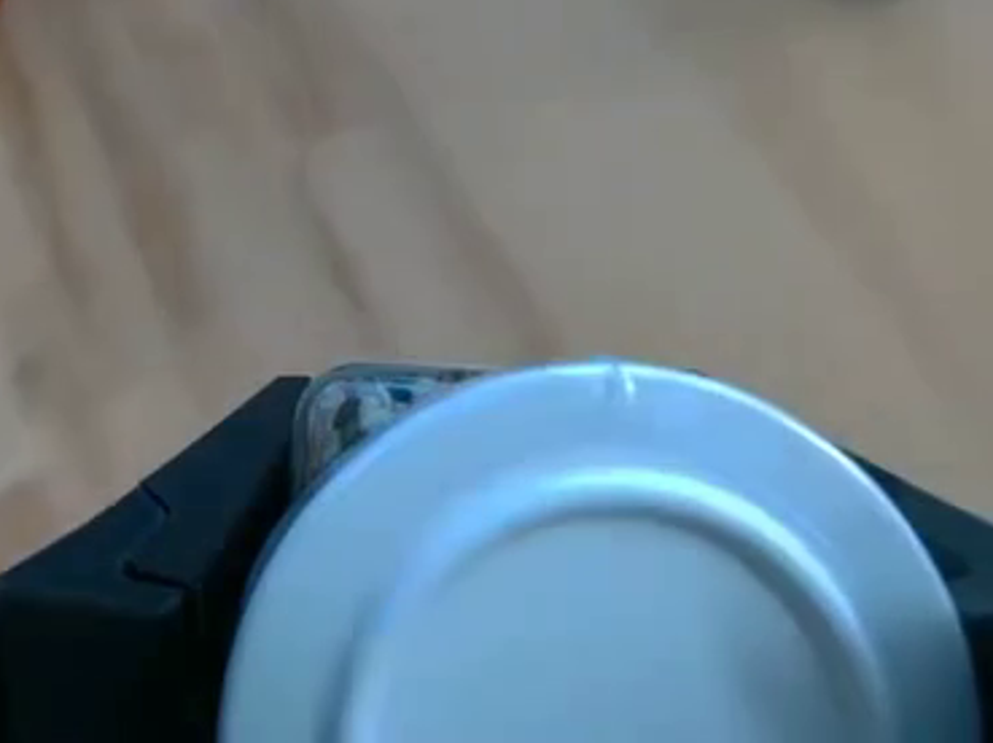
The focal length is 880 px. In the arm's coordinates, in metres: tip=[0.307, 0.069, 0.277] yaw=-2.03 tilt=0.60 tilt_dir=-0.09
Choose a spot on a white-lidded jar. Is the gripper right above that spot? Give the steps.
White-lidded jar: at (593, 555)
Going straight down, the gripper lands at: (496, 412)
Offset right in the picture ≈ 0.013 m
Offset up in the picture ≈ -0.011 m
Picture right, in the arm's axes = (cos(yaw), sin(yaw)) = (cos(-2.03), sin(-2.03)) = (-0.443, -0.896)
Picture up, in the arm's axes = (-sin(yaw), cos(yaw)) = (0.896, -0.443)
Move = offset right × picture right + offset up × picture up = 0.013 × (-0.443, -0.896) + (-0.011) × (0.896, -0.443) = (-0.016, -0.007) m
New position = tip + move = (0.307, 0.069) + (-0.016, -0.007) = (0.291, 0.062) m
Length of the move = √((-0.016)² + (-0.007)²) = 0.017 m
Lined up (within 0.02 m)? 0.017 < 0.02, so yes
